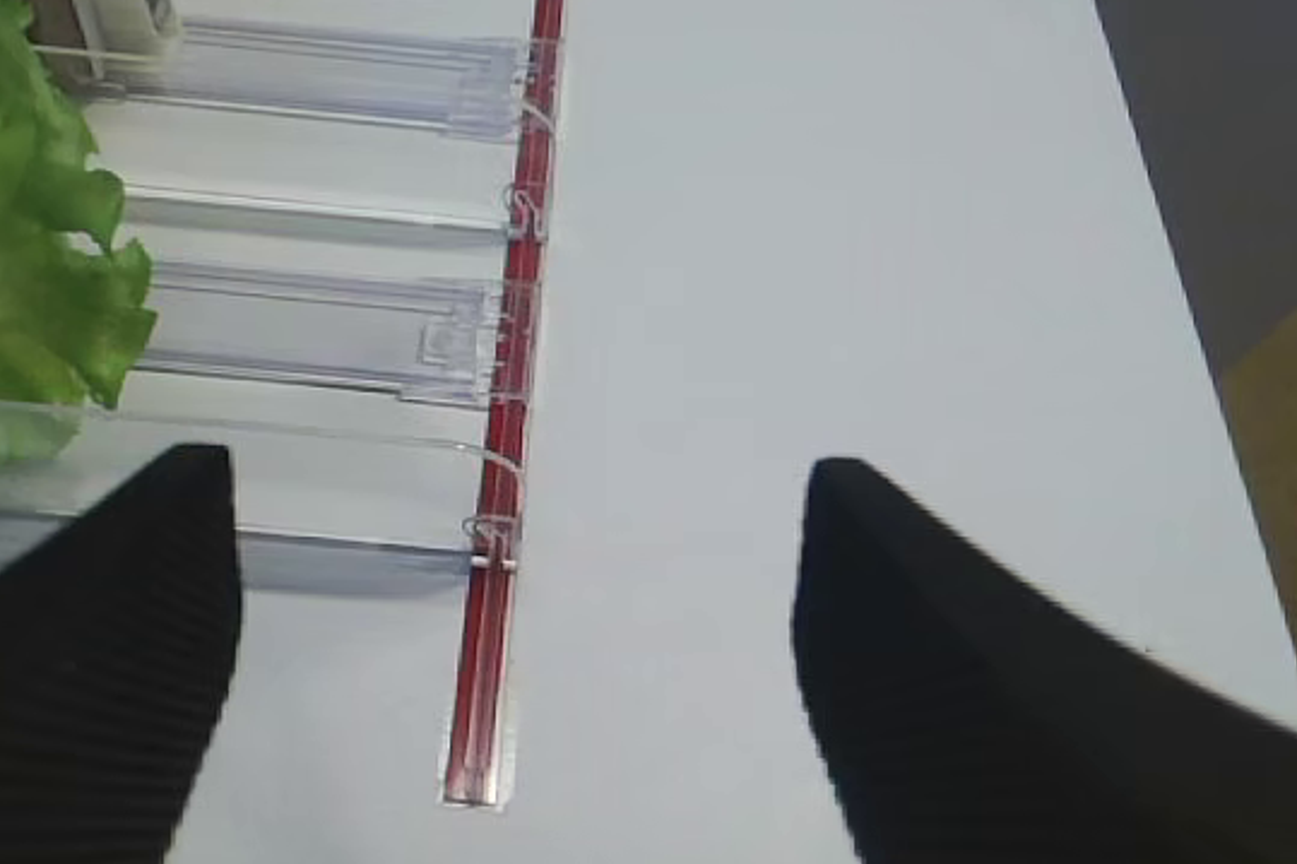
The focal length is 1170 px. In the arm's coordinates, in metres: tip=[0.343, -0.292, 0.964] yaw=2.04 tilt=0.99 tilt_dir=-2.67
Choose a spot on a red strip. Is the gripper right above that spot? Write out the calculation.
Red strip: at (525, 210)
Spot straight below the gripper: (533, 821)
Error right in the picture ≈ -0.002 m
Error up in the picture ≈ 0.175 m
Picture right, in the arm's axes = (cos(yaw), sin(yaw)) = (cos(2.04), sin(2.04)) = (-0.452, 0.892)
Picture up, in the arm's axes = (-sin(yaw), cos(yaw)) = (-0.892, -0.452)
Move = error right × picture right + error up × picture up = -0.002 × (-0.452, 0.892) + 0.175 × (-0.892, -0.452) = (-0.155, -0.081) m
Goal = tip + move = (0.343, -0.292) + (-0.155, -0.081) = (0.188, -0.373) m
Length of the move = √((-0.155)² + (-0.081)²) = 0.175 m
Lined up (within 0.02 m)? 0.175 ≥ 0.02, so no
